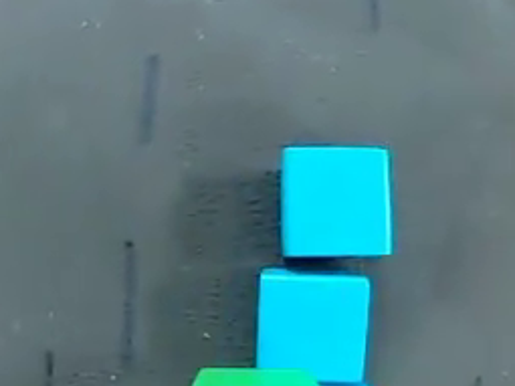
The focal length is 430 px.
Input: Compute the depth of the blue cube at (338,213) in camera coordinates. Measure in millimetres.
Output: Estimated at 113mm.
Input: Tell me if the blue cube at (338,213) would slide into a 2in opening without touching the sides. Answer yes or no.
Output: yes
